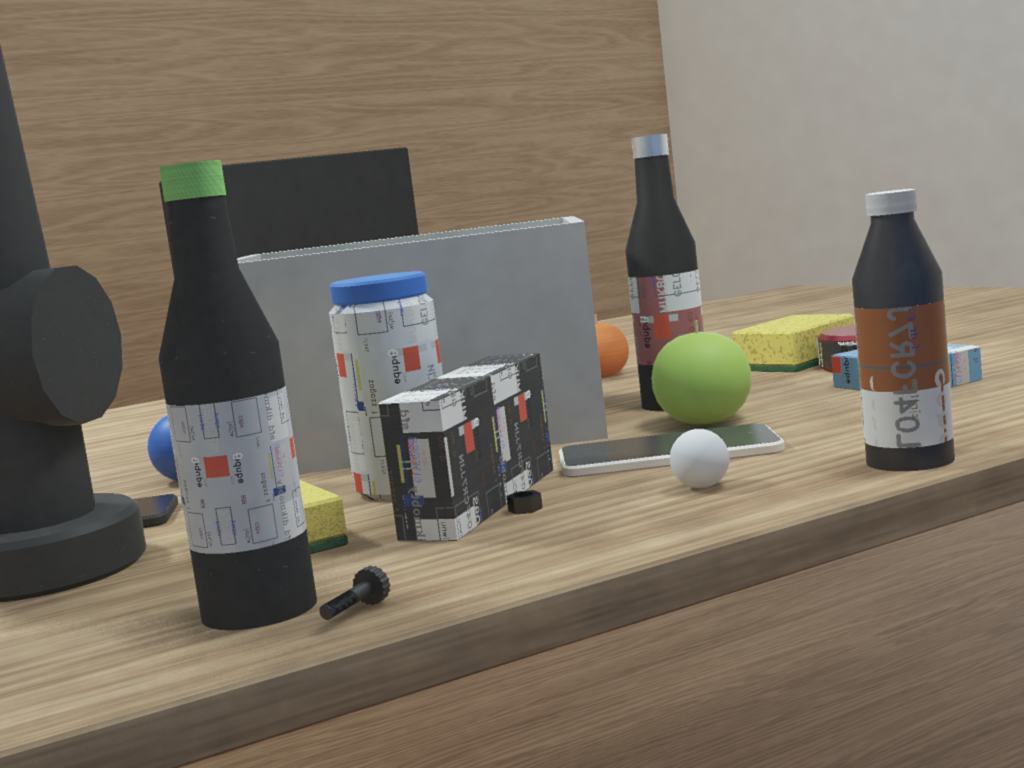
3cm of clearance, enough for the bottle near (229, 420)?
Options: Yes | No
No
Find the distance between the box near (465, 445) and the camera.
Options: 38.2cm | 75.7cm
75.7cm
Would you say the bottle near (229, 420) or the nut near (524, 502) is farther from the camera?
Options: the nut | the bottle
the nut
